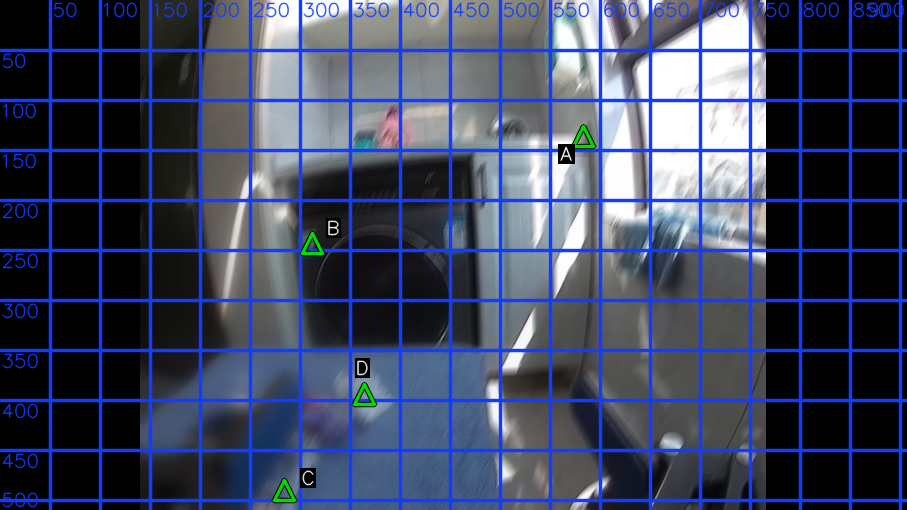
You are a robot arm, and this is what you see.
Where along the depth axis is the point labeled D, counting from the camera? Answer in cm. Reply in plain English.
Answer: Looking through the camera, the point labeled D is about 41.1 cm away.
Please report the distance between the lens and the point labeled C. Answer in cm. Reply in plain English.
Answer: The picture puts the point labeled C at a depth of 23.1 cm.
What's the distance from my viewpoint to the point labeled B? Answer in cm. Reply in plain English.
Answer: From the look of it, the point labeled B is 102.2 cm from the camera.
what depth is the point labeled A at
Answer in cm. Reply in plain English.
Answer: The z-distance from the camera to the point labeled A is 96.3 cm.
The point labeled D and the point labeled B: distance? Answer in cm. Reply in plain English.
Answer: The segment joining the point labeled D and the point labeled B has a length of 74.9 cm.
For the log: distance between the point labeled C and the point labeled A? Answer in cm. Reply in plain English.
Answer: Measured point to point, the point labeled C and the point labeled A are 115.8 cm apart.
